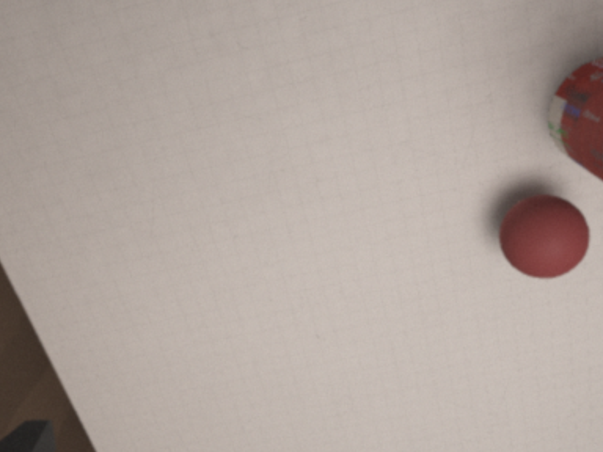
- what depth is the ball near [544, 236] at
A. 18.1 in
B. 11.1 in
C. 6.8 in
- B.
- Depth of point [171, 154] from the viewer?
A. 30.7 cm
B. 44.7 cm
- A.
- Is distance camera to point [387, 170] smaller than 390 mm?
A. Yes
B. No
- A.
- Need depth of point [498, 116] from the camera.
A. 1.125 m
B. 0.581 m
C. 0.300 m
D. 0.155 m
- C.
